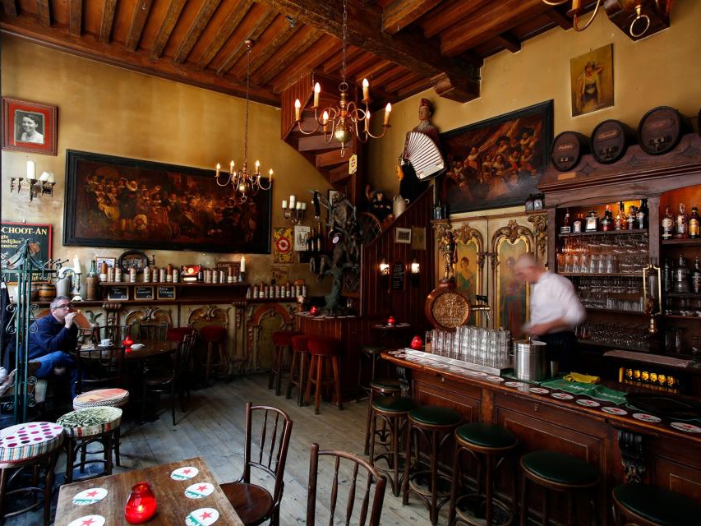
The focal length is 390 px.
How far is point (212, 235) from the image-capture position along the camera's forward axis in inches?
276

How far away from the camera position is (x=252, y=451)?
4000 millimetres

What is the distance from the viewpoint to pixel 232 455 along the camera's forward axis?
13.3 ft

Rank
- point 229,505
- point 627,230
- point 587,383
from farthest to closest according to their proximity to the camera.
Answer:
1. point 627,230
2. point 587,383
3. point 229,505

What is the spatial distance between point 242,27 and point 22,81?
10.6ft

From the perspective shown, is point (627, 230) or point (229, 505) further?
point (627, 230)

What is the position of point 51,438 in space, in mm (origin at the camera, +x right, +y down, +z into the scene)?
(-2238, 1312, 2890)

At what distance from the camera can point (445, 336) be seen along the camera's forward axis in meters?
3.82

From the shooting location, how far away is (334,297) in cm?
662

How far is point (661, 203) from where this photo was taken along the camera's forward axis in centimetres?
444

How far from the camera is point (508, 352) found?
11.3 ft

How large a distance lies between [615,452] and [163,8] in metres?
6.98

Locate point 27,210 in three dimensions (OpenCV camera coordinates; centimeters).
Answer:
(-461, -75, 551)

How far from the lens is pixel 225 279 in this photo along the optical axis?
7.04 meters

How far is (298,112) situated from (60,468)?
4.21m

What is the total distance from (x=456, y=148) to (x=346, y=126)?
11.2 ft

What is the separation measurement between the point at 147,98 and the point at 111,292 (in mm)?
3267

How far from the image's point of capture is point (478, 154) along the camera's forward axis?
20.5ft

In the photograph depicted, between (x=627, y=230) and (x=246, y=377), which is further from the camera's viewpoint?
(x=246, y=377)

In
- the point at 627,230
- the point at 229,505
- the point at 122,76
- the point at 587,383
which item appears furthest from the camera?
the point at 122,76

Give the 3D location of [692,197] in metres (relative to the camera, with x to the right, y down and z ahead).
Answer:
(3.69, -0.71, 4.28)

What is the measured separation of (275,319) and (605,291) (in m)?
5.47

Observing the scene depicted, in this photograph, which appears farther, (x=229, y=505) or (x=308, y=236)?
(x=308, y=236)
